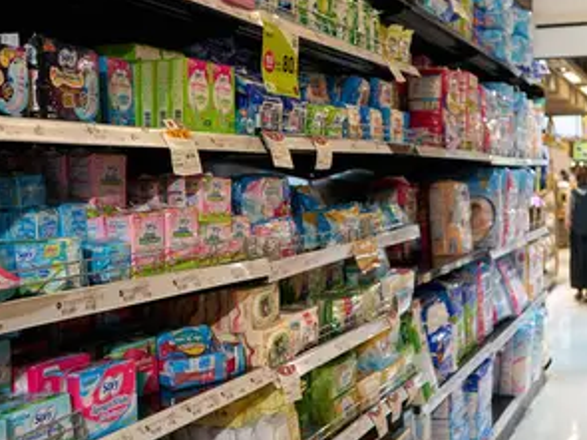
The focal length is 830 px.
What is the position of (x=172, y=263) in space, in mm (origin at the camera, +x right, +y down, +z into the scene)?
(-270, 99, 1907)

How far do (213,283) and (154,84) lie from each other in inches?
18.8

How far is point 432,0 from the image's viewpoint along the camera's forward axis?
356cm

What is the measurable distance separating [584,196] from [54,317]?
9.08m

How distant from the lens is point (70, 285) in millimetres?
1653

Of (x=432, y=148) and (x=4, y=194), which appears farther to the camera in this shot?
(x=432, y=148)

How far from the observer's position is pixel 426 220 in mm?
3901

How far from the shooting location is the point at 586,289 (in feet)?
34.4

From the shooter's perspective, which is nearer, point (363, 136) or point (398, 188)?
point (363, 136)

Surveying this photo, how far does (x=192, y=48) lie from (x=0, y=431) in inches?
48.6

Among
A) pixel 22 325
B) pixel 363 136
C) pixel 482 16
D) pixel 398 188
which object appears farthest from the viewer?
pixel 482 16

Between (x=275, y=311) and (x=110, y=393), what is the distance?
0.64 metres

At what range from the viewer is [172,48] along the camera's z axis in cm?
240

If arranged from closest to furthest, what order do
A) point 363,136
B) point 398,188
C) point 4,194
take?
point 4,194, point 363,136, point 398,188

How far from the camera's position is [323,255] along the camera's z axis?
8.27ft

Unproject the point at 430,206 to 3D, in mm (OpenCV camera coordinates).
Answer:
(649, -66, 3879)

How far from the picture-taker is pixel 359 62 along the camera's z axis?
3.06 m

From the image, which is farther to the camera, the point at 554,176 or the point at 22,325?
the point at 554,176

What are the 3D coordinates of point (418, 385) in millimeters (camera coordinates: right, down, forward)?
(496, 654, 3242)

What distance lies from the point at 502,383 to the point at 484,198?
4.97ft

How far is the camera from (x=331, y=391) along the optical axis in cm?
262

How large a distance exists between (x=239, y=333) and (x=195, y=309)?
131 millimetres

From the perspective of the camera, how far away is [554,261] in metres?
13.1
